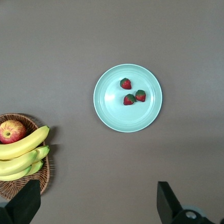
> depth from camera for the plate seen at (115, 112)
60.2 centimetres
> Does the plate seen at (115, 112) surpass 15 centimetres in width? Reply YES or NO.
YES
